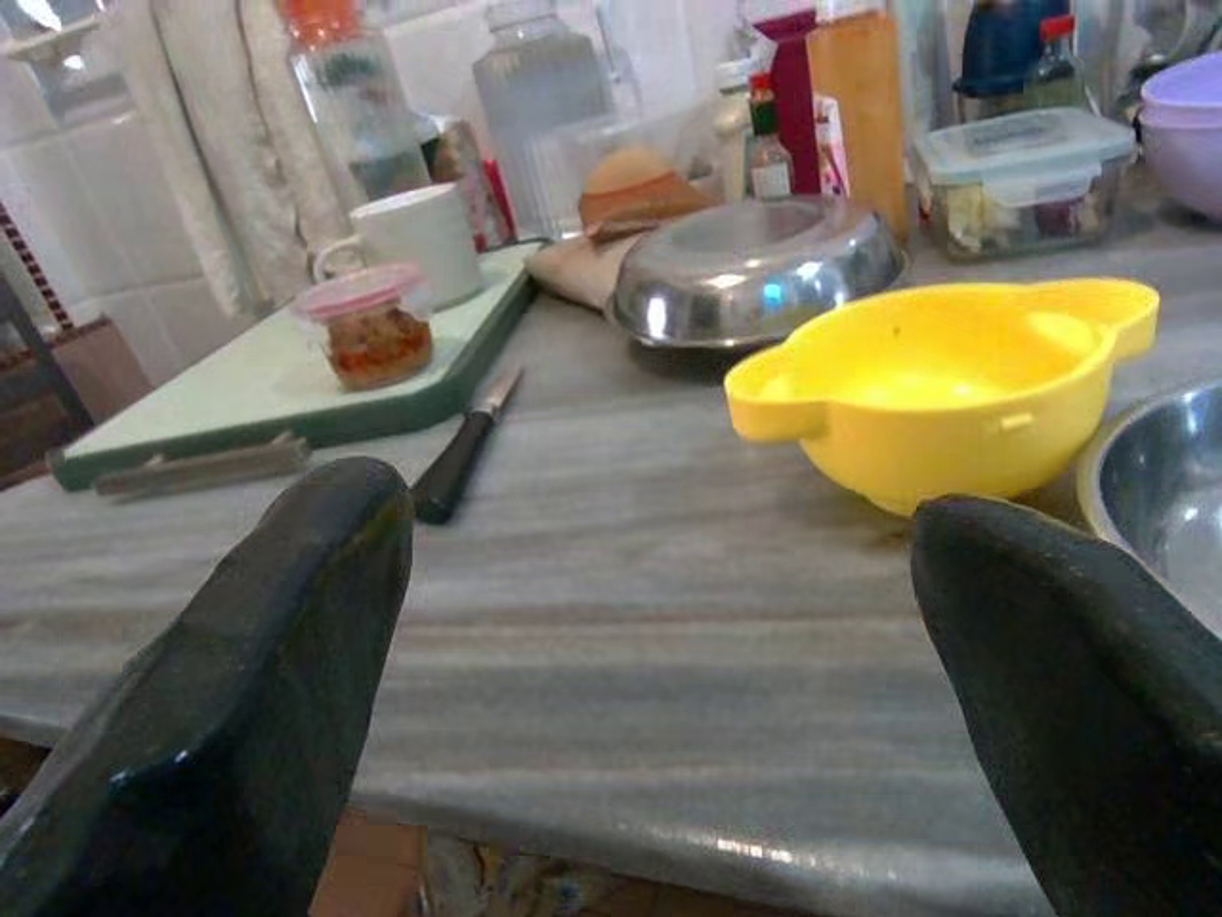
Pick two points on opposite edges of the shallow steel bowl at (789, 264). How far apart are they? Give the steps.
True span: about 16.1 cm
Opposite edges: (609, 304), (897, 241)
Apparent span = sqrt((897 - 609)^2 + (304 - 241)^2) = 295 px
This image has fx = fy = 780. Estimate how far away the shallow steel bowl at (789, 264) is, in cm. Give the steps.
Depth = focal length * true span / apparent span = 780 * 16.1 / 295 = 42.6 cm
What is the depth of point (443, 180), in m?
0.74
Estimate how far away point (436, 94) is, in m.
0.82
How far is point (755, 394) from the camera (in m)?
0.27
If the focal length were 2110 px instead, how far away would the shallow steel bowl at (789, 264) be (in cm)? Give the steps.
Depth = focal length * true span / apparent span = 2110 * 16.1 / 295 = 115.2 cm
